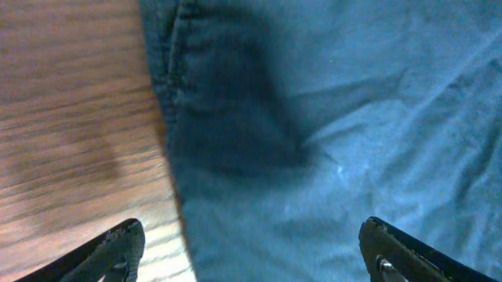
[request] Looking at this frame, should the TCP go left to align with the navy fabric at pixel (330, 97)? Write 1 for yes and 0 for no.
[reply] 0
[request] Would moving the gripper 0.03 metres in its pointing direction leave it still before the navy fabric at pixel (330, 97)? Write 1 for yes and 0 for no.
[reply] 1
